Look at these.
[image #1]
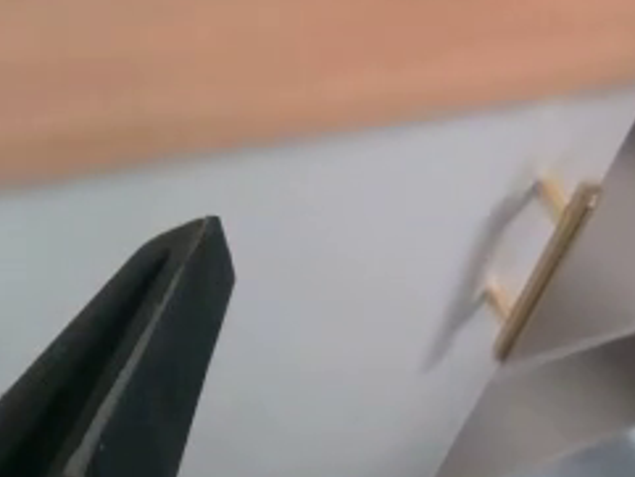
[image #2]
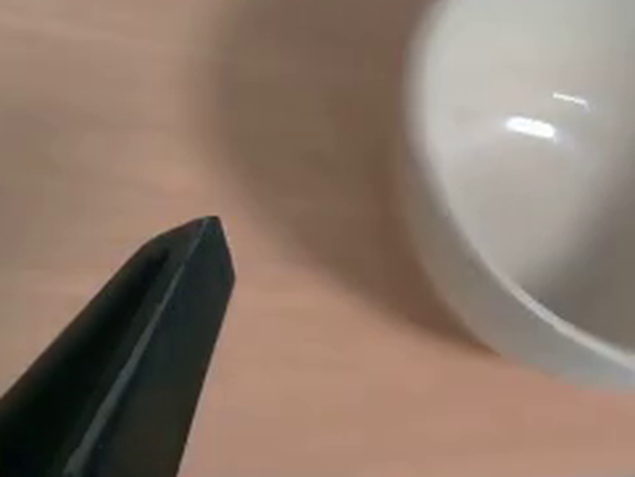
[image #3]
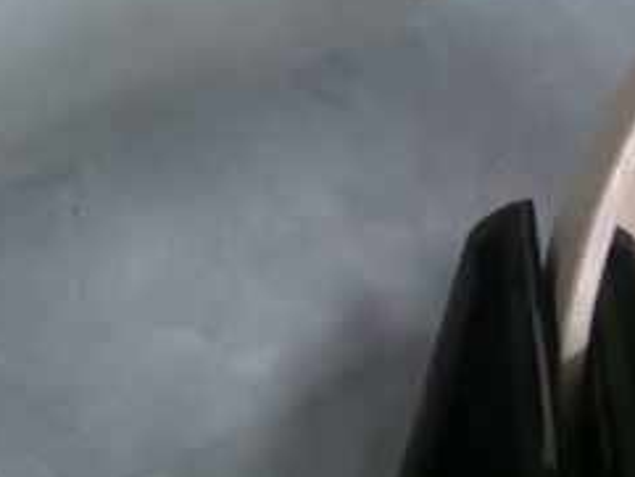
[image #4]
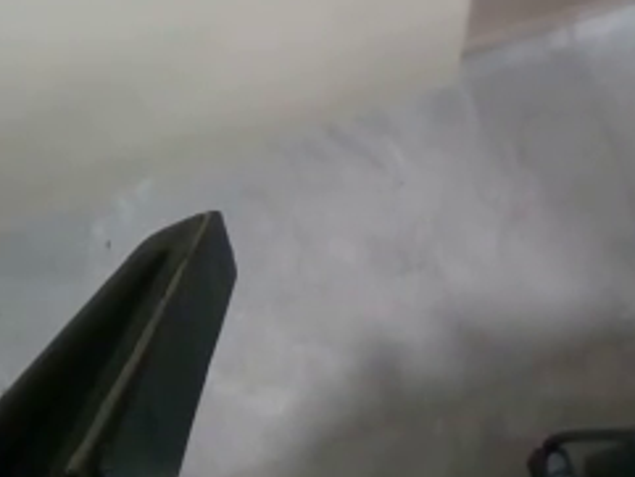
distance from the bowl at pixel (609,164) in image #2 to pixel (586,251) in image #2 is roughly 3.3 centimetres
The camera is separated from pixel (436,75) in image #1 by 25.4 centimetres.
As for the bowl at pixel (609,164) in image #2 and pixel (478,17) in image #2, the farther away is the bowl at pixel (609,164) in image #2.
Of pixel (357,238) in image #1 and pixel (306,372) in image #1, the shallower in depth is pixel (357,238) in image #1.
